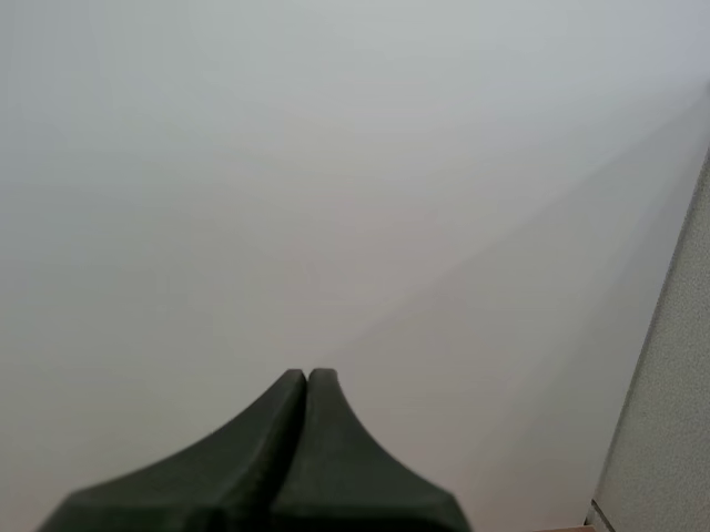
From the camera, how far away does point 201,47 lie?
354 mm

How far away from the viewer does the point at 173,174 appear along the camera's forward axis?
0.391 m

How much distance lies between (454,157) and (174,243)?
0.927 feet

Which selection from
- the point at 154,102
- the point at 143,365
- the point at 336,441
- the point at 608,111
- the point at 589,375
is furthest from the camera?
the point at 589,375

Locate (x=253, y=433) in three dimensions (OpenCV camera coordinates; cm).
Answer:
(-1.8, 2.9, 7.6)

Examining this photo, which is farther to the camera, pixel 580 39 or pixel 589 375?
pixel 589 375

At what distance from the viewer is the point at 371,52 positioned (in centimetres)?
37.0

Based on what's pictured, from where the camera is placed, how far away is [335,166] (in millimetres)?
404

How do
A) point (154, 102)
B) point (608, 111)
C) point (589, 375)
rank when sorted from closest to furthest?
point (154, 102) → point (608, 111) → point (589, 375)

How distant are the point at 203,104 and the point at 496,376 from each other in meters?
0.437

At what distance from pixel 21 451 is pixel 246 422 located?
595mm

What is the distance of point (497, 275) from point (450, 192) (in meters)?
0.110

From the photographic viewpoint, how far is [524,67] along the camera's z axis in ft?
1.269

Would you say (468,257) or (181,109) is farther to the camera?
(468,257)

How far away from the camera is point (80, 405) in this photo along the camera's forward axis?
48.3 centimetres

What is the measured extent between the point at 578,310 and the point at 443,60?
318mm

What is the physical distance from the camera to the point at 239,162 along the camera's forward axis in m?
0.393

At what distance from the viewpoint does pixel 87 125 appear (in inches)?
14.47

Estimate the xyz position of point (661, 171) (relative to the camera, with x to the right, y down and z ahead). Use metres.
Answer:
(0.312, -0.102, 0.437)

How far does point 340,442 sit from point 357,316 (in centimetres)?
39.8

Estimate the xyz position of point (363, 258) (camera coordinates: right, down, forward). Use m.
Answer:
(0.006, -0.012, 0.444)

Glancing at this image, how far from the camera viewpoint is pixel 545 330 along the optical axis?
0.504 metres

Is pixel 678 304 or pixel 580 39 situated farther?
pixel 678 304
